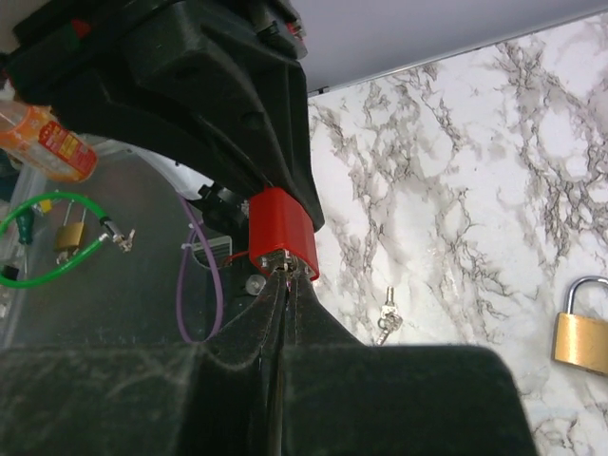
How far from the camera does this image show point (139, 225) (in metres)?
0.63

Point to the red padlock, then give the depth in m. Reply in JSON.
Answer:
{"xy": [282, 232], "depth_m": 0.145}

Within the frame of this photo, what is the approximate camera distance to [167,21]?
0.294 feet

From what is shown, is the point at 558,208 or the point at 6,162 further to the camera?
the point at 6,162

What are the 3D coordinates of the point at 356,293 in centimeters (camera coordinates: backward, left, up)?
(-46.9, -6.3, -7.9)

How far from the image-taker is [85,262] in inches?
24.60

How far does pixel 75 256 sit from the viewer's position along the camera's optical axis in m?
0.61

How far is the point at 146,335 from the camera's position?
528mm

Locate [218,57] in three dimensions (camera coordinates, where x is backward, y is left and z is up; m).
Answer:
(-0.097, 0.023, 0.045)

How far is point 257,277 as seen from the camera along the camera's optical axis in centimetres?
51.2

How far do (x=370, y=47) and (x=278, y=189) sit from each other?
567 mm

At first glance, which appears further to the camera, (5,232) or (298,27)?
(5,232)

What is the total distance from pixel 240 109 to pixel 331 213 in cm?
41.4

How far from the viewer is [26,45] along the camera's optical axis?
10.1 centimetres

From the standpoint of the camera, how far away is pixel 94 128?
0.364ft

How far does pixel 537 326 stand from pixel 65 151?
2.521 ft

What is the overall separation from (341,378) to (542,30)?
0.72 metres

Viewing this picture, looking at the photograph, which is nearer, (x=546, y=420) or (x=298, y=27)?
(x=298, y=27)
